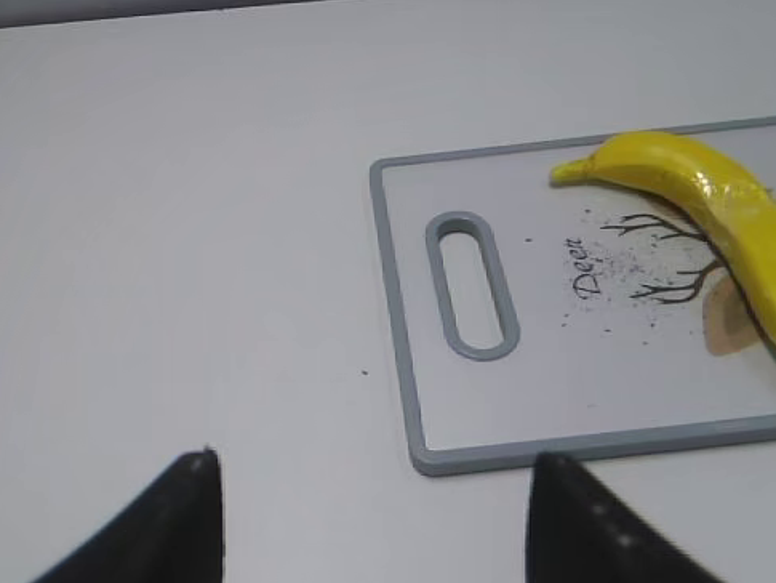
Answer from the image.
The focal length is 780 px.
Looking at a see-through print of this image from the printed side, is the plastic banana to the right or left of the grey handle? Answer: Right.
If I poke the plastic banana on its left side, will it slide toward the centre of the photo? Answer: No.
